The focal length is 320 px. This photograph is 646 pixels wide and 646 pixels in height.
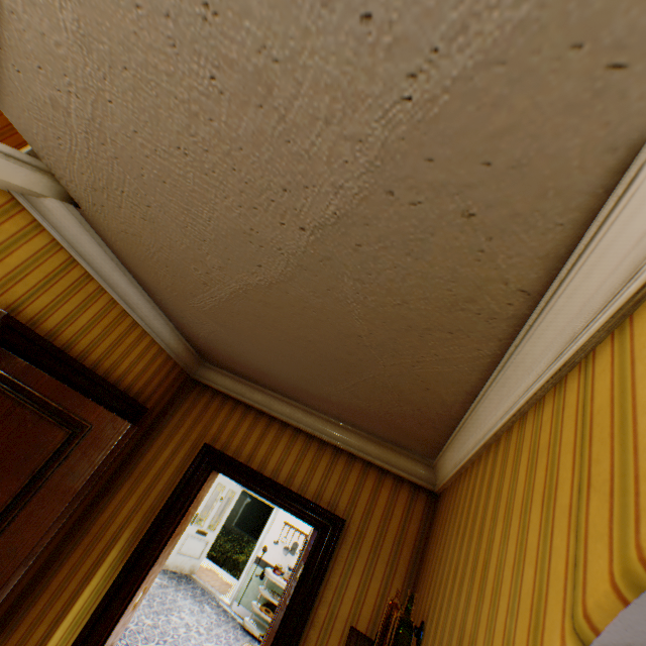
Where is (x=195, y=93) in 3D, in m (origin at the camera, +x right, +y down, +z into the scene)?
(-0.44, -0.78, 1.10)

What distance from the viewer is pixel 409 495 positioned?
9.98ft

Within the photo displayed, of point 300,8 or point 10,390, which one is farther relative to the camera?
point 10,390

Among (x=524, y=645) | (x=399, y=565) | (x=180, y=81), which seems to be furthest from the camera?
(x=399, y=565)

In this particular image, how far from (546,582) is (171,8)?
5.90ft

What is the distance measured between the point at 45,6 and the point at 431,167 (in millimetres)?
1419

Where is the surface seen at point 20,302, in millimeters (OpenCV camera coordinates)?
(-2055, -141, 2195)

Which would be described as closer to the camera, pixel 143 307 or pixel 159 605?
pixel 143 307

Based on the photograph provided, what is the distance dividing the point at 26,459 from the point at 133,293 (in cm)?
149

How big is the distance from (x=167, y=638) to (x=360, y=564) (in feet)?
14.3

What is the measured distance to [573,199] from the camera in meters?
0.84

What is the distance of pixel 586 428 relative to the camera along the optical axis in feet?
2.65

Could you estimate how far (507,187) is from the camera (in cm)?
89

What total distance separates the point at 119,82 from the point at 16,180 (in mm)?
1307

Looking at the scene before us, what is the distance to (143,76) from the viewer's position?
1.14 meters

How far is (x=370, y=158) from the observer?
1003 mm

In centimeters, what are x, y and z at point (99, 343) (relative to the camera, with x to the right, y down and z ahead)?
(-193, 18, 279)

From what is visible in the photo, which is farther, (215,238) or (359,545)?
(359,545)

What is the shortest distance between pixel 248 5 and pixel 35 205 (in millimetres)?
2100

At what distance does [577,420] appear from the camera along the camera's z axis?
2.84ft

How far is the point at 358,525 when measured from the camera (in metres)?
2.95

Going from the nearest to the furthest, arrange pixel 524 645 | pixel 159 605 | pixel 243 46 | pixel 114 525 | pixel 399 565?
1. pixel 524 645
2. pixel 243 46
3. pixel 399 565
4. pixel 114 525
5. pixel 159 605

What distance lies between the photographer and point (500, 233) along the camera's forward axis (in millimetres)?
1002
